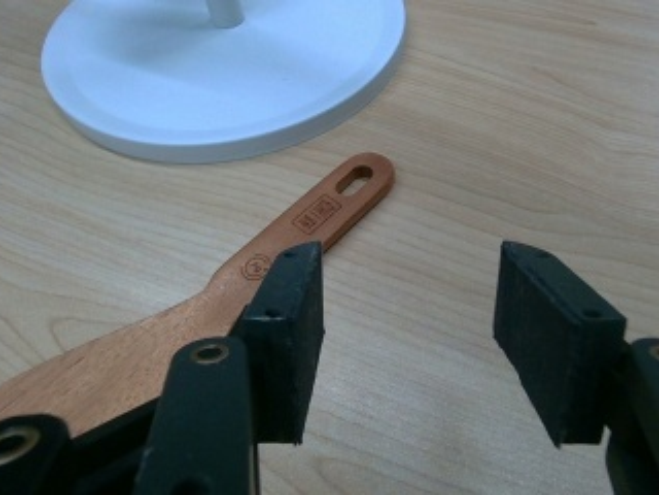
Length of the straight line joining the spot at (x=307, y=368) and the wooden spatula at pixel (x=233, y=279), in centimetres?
9.7
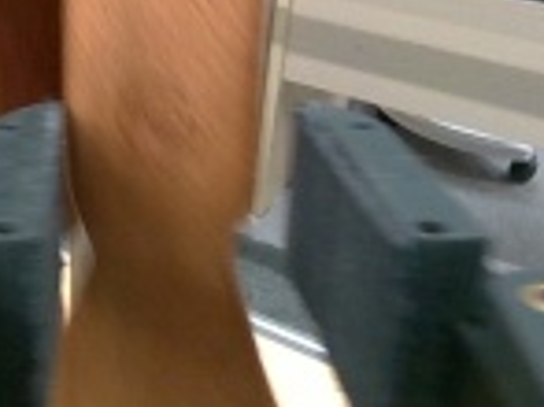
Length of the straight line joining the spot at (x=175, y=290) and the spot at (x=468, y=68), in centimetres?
137.9
